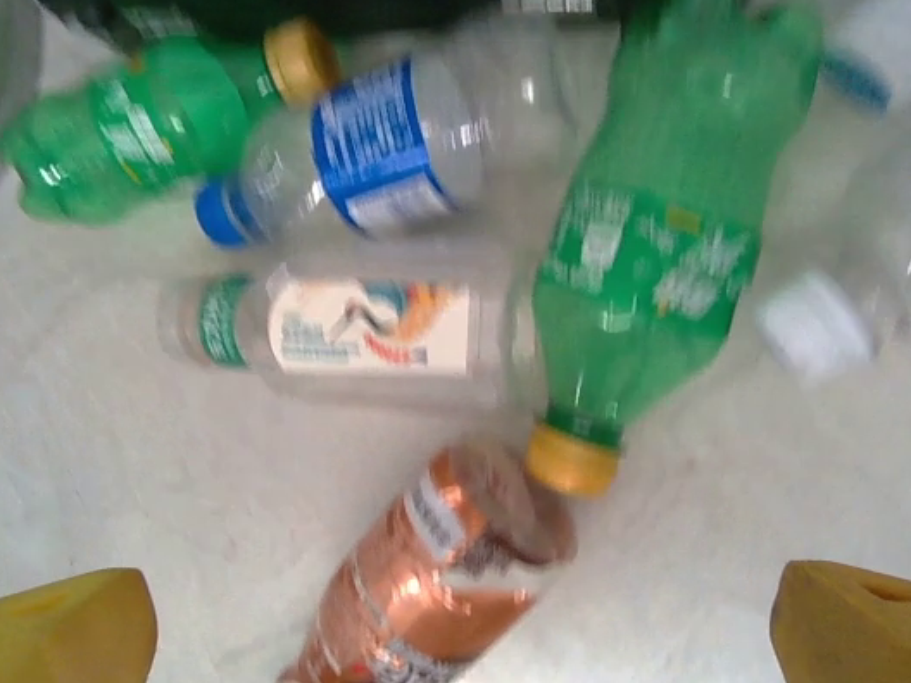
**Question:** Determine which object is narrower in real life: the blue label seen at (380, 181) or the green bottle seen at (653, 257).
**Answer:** blue label

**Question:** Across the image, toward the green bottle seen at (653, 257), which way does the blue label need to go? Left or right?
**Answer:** right

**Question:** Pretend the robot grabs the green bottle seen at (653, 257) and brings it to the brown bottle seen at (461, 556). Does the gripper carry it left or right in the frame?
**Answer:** left

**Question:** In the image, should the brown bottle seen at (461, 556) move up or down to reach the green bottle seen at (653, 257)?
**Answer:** up

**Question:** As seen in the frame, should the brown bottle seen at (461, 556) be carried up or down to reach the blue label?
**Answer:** up

